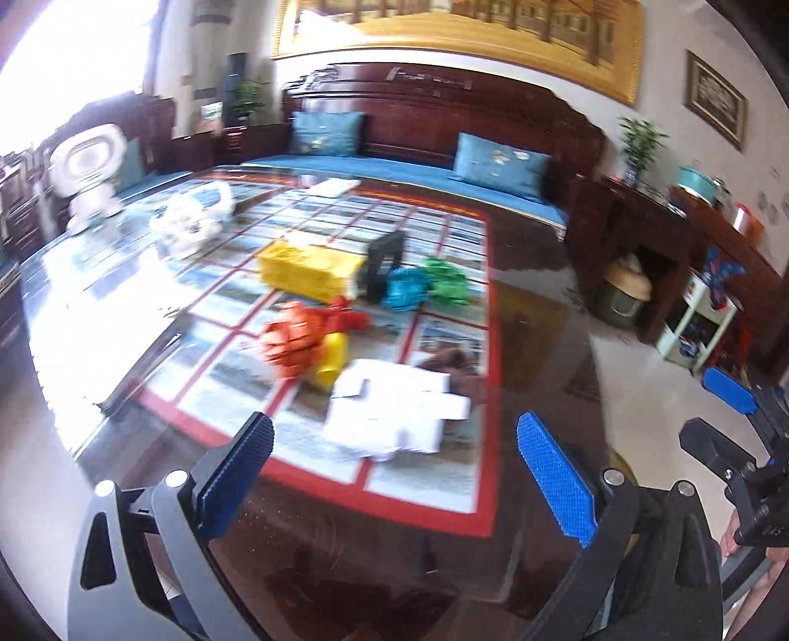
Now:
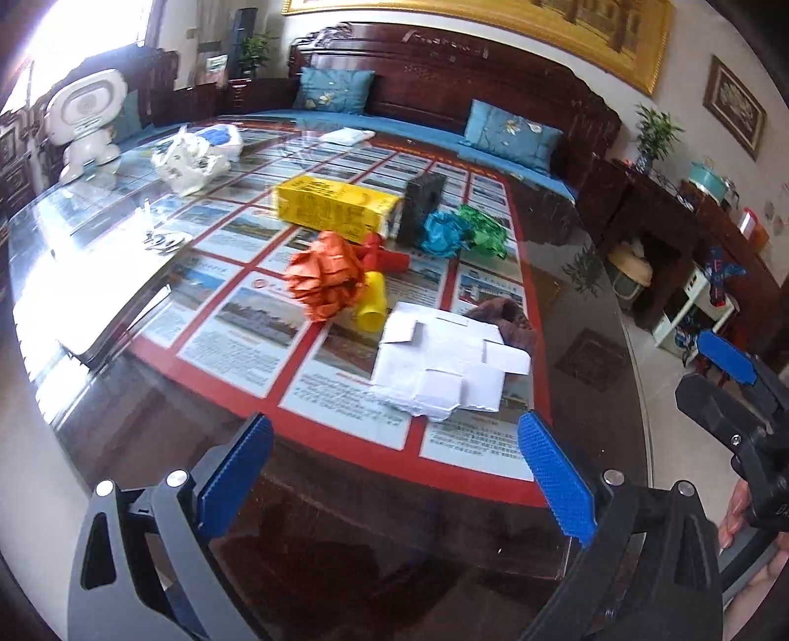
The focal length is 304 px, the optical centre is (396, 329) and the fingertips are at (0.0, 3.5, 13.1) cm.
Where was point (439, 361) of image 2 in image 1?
[382, 411]
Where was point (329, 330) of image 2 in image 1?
[300, 385]
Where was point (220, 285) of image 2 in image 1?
[211, 347]
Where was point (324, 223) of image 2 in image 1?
[300, 286]
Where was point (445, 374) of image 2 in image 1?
[386, 422]
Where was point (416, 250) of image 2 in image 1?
[381, 306]
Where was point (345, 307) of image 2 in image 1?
[310, 366]
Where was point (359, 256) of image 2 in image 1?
[324, 318]
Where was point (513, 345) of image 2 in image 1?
[457, 391]
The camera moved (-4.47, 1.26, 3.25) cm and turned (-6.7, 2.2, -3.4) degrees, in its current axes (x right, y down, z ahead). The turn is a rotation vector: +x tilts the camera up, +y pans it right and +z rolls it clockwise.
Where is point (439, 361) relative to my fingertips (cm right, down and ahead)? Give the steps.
Match in image 1: (382, 411)
Lens distortion: small
Corrected for the turn = (382, 411) rotated by (6.7, -2.2, 3.4) degrees = (367, 373)
Disparity in x = 367 − 439 = -72 px
Pixels from centre = 367 − 396 = -29 px
Depth = (focal length × move right − pixels from centre × move ahead) / disparity = (304 × (-4.47) − (-29) × 3.25) / (-72) = (-1358.88 − (-94.25)) / (-72) = -1264.63 / (-72) = 17.6 cm
Right of the camera = (x − centre x) × depth / focal length = (439 − 396) × 17.6 / 304 = 2.5 cm
Down from the camera = (y − centre y) × depth / focal length = (361 − 329) × 17.6 / 304 = 1.9 cm
Offset = (right, down, depth) − fingertips = (2.5, 1.9, 17.6) − (0.0, 3.5, 13.1) = (2.5, -1.6, 4.5) cm
Is that point where the fingertips would close? no
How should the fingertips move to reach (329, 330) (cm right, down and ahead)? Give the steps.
Match in image 1: (300, 385)
Lens distortion: too large to triangulate
Depth by eye ≈ 20.6 cm
Right of the camera = (x − centre x) × depth / focal length = (329 − 396) × 20.6 / 304 = -4.5 cm
Down from the camera = (y − centre y) × depth / focal length = (330 − 329) × 20.6 / 304 = 0.1 cm
Offset = (right, down, depth) − fingertips = (-4.5, 0.1, 20.6) − (0.0, 3.5, 13.1) = (-4.5, -3.4, 7.5) cm
Is that point where the fingertips would close? no
